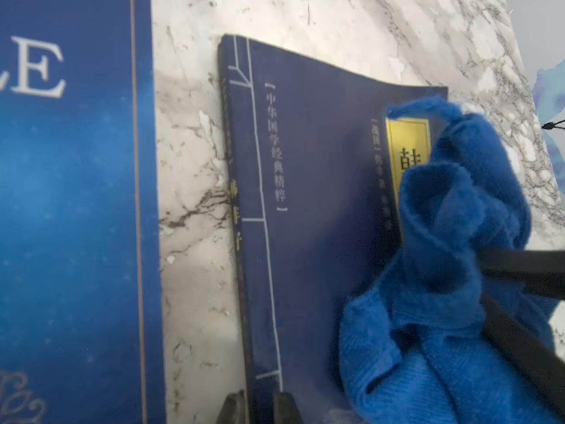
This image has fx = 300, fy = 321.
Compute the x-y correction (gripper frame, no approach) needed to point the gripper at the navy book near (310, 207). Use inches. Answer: right 0.9 inches, then up 1.8 inches
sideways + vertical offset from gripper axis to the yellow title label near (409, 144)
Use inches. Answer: right 2.8 inches, then up 2.5 inches
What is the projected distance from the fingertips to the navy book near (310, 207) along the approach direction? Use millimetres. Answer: 44 millimetres
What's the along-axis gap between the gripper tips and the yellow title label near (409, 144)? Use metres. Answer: 0.072 metres
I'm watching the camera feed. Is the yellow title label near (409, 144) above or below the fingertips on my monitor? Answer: above
